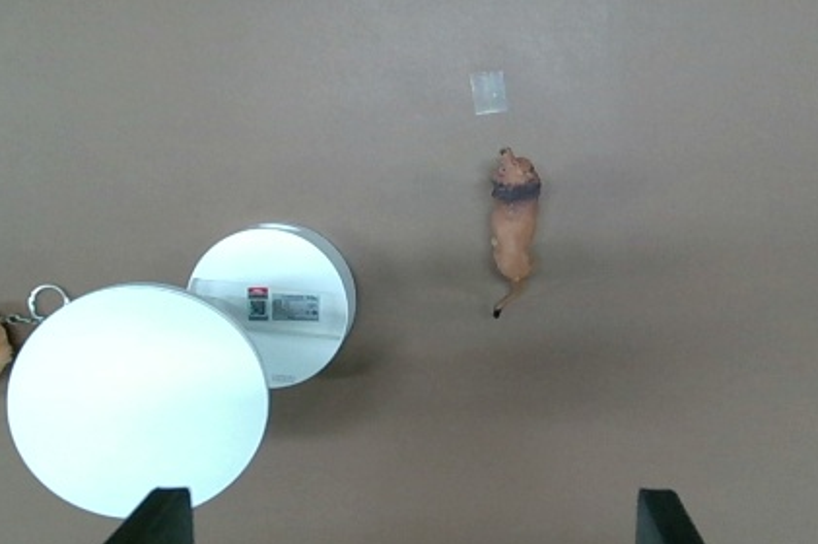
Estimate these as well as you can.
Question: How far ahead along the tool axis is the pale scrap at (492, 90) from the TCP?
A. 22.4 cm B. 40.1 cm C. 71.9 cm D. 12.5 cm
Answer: B. 40.1 cm

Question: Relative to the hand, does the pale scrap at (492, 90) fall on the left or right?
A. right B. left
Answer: A. right

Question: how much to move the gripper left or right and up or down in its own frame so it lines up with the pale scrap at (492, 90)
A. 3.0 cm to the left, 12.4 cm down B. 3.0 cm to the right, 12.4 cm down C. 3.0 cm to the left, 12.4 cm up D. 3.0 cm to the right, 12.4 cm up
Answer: D. 3.0 cm to the right, 12.4 cm up

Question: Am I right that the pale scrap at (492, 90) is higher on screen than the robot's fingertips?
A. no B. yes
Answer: B. yes

